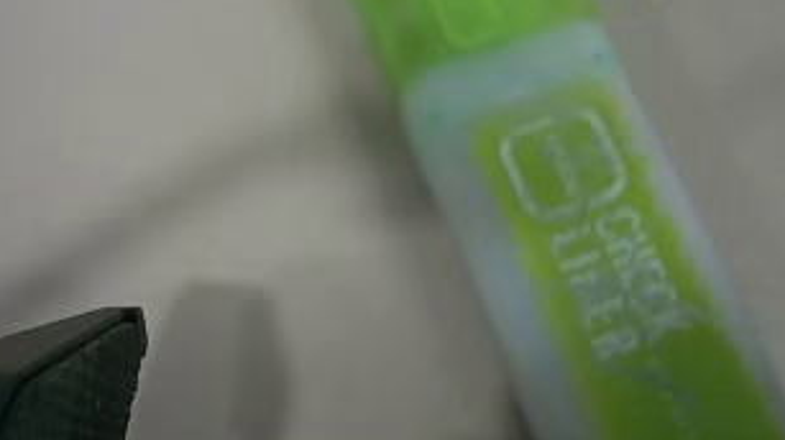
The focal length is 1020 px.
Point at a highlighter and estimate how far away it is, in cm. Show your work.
Location: (620, 387)
Opposite edges: (500, 338), (711, 246)
Span in pixels = √((711 − 500)² + (338 − 246)²) = 230 px
True span ≈ 2.4 cm
Depth = focal length × true span / span in pixels = 1020 × 2.4 / 230 = 10.6 cm
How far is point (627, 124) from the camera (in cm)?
10.8
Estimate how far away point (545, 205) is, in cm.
10.4
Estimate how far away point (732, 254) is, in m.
0.119
